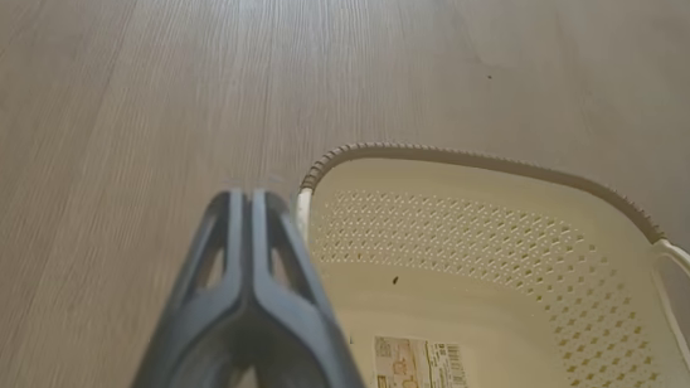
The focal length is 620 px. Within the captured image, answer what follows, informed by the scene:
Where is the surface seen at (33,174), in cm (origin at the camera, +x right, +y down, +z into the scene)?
(-31.4, -1.8, 58.4)

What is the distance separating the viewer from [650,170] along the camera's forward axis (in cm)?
81.0

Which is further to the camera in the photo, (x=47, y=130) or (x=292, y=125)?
(x=292, y=125)

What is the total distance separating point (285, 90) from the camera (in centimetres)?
74.2

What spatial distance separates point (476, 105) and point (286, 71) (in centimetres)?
24.8

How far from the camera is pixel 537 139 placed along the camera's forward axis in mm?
795

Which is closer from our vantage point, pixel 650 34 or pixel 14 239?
pixel 14 239

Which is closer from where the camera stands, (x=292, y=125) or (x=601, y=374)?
(x=601, y=374)

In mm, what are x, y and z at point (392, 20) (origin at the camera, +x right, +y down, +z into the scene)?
(66, -250, 880)

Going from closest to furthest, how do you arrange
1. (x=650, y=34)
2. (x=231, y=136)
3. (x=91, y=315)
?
(x=91, y=315) < (x=231, y=136) < (x=650, y=34)

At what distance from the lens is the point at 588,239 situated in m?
0.563

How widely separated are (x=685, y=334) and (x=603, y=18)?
0.656 meters

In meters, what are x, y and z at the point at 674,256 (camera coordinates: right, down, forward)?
(0.245, 0.046, 0.500)

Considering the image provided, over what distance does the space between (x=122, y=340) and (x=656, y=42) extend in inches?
35.67

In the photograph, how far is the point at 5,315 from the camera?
1.639ft

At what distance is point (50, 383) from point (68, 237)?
0.451 ft

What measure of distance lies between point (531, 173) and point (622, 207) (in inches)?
2.98

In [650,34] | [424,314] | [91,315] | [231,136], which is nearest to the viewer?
[91,315]

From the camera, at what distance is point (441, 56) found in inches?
33.60

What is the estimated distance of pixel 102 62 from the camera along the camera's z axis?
0.696m

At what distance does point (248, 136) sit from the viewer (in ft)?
2.242

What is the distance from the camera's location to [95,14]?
29.13 inches

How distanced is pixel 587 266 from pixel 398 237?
0.163m
